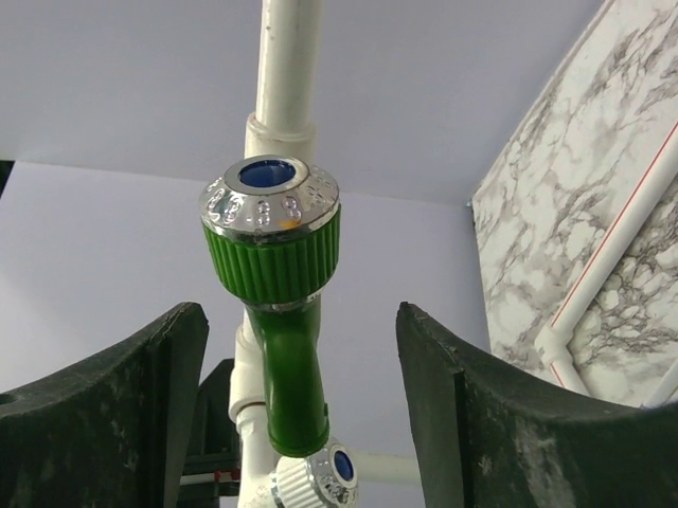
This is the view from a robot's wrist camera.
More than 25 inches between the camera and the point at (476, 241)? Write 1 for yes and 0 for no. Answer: 1
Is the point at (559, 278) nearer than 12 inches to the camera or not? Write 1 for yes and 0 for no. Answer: 0
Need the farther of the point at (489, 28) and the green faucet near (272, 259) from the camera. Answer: point at (489, 28)
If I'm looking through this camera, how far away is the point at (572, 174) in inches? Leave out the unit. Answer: 24.5
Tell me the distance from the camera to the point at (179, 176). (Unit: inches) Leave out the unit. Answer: 36.0
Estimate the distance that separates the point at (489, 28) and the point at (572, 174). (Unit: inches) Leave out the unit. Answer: 8.9
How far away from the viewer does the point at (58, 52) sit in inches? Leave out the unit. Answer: 25.9
